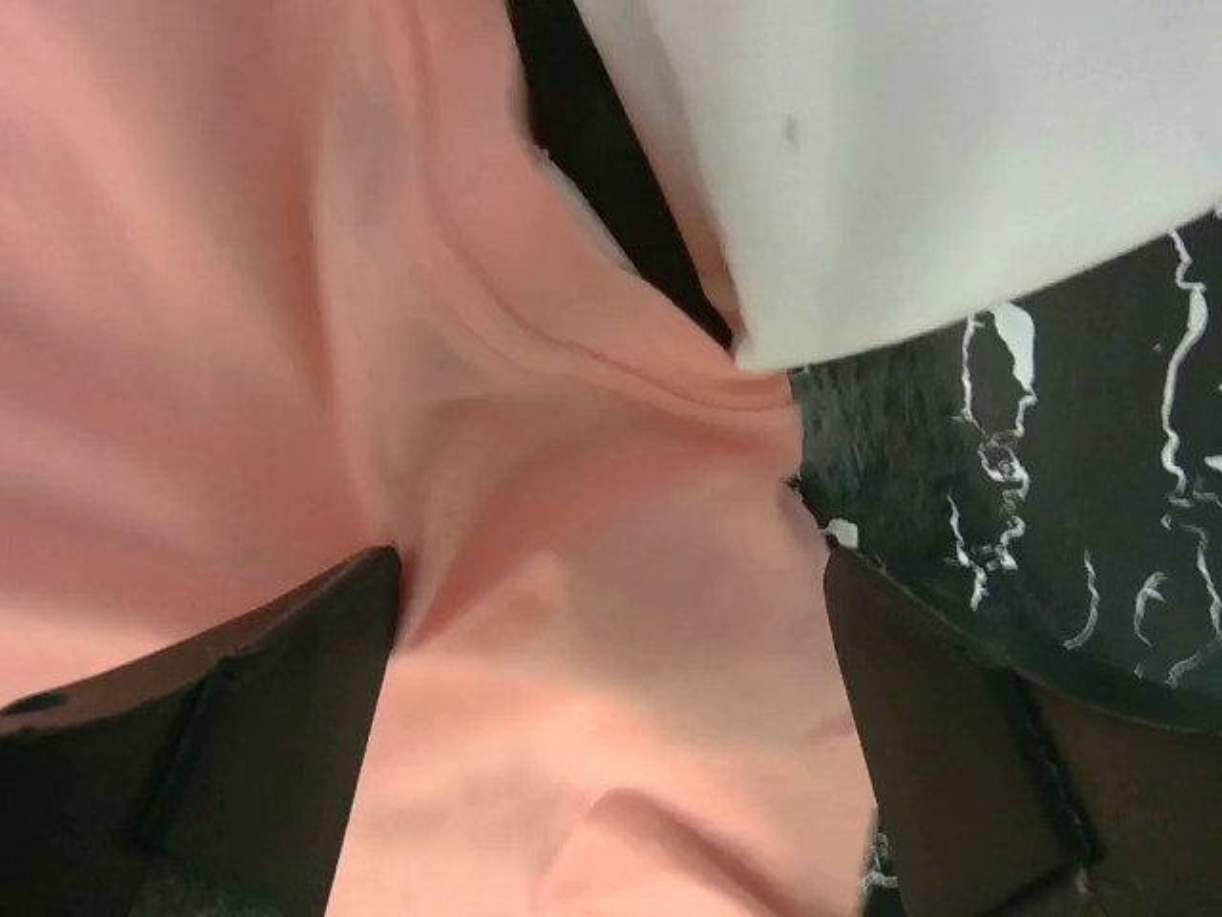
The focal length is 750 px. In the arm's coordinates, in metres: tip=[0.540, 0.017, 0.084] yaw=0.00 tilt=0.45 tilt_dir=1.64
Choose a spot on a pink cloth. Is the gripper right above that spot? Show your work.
Pink cloth: pixel (316, 323)
Going straight down, the gripper lands at: (612, 529)
Offset right in the picture ≈ -0.061 m
Offset up in the picture ≈ 0.043 m
Picture right, in the arm's axes = (cos(yaw), sin(yaw)) = (cos(0.00), sin(0.00)) = (1.000, 0.000)
Picture up, in the arm's axes = (-sin(yaw), cos(yaw)) = (0.000, 1.000)
Move = offset right × picture right + offset up × picture up = -0.061 × (1.000, 0.000) + 0.043 × (0.000, 1.000) = (-0.061, 0.043) m
Goal = tip + move = (0.540, 0.017) + (-0.061, 0.043) = (0.479, 0.060) m
Distance to move = √((-0.061)² + 0.043²) = 0.075 m
Lined up (within 0.02 m)? 0.075 ≥ 0.02, so no
